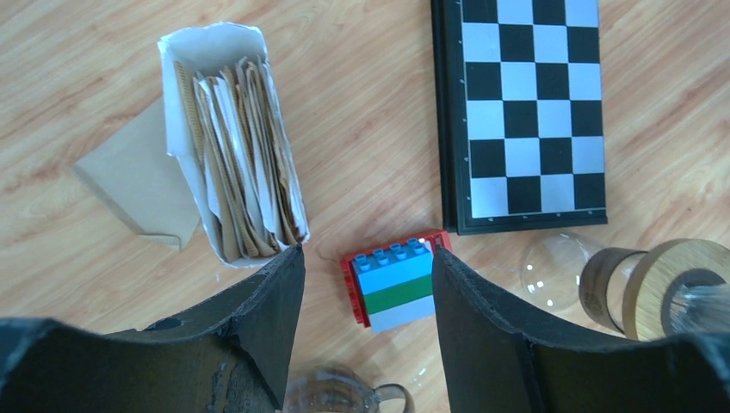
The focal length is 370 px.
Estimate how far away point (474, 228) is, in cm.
34.2
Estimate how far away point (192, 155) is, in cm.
22.2
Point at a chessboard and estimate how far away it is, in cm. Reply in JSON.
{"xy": [516, 46], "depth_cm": 34.7}
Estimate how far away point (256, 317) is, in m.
0.084
